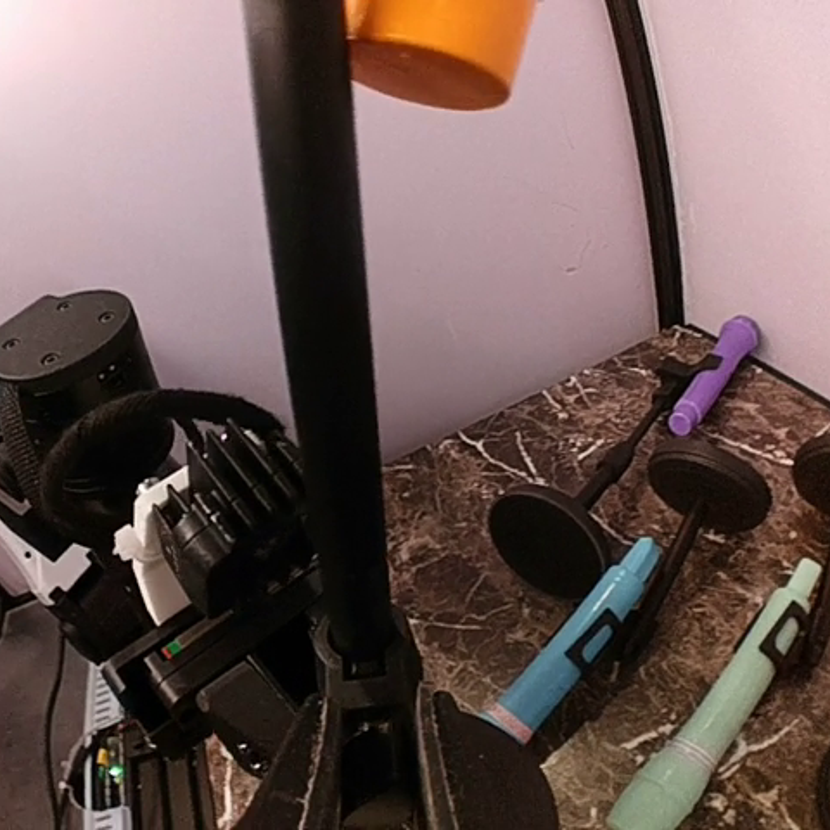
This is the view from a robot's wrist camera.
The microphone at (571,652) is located 0.318 meters from the end effector's fingertips.
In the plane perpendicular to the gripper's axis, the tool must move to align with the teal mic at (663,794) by 0.169 meters to the right and 0.233 meters down.
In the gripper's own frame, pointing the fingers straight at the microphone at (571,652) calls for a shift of 0.130 meters to the right and 0.213 meters down.
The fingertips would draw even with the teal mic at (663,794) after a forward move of 0.089 meters.
